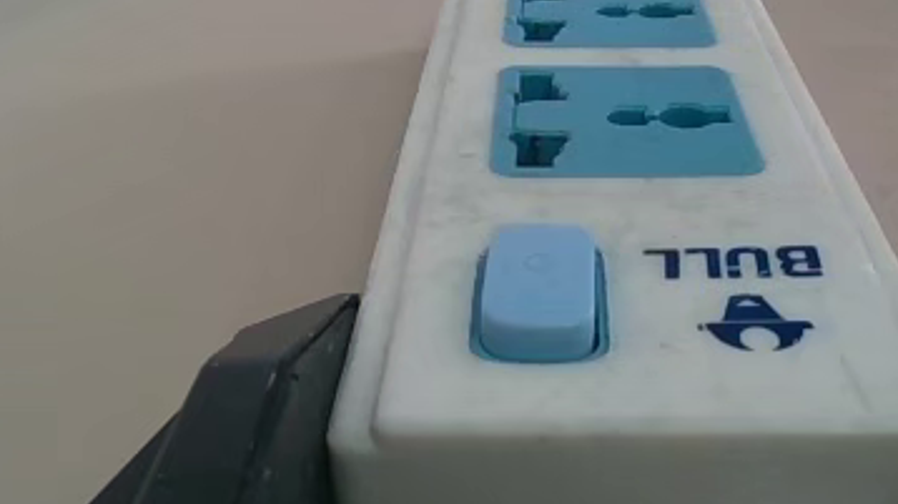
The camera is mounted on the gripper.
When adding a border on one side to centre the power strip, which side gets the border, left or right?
right
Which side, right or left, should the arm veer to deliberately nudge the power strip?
right
